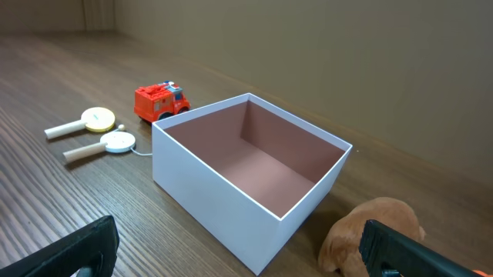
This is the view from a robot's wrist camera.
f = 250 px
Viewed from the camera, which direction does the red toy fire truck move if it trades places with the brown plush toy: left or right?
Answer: Right.
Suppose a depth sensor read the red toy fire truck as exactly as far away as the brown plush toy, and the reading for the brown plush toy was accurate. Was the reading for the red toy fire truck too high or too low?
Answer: Too low.
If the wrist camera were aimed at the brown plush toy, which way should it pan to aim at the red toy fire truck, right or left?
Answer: Left.
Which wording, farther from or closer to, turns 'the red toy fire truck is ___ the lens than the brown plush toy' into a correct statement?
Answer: Farther from.
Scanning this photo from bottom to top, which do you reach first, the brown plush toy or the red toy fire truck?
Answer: The brown plush toy.
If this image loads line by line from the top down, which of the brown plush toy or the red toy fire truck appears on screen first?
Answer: The red toy fire truck.
